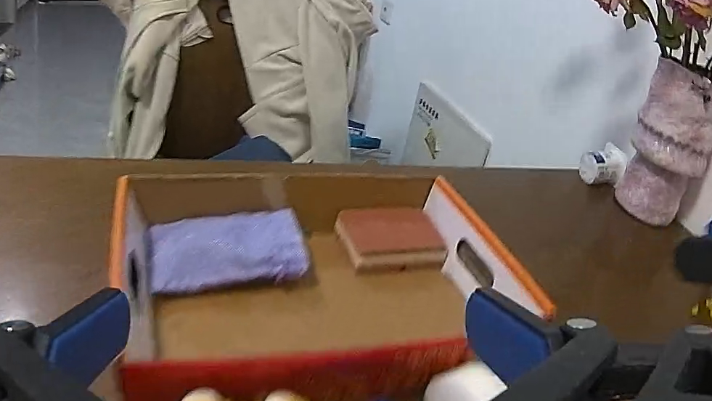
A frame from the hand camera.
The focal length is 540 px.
If this scene were split into depth-ordered layers for compositing, would the layer for the beige coat sit below the layer for the white roll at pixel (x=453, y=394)? Yes
Suppose a pointer is wrongly resting on the beige coat instead of the white roll. To fix it, should it slide left or right in the picture? Right
If I put my fingers on the right side of the white roll, from the camera's view, are they between the white roll and the beige coat? No
Which has less clearance from the photo's bottom edge, the beige coat or the white roll? The white roll
Would the purple cloth at pixel (x=202, y=253) mostly fit inside a crop of the image's left half? Yes
Which half of a non-mirrored copy of this photo contains the purple cloth at pixel (x=202, y=253), right or left? Left
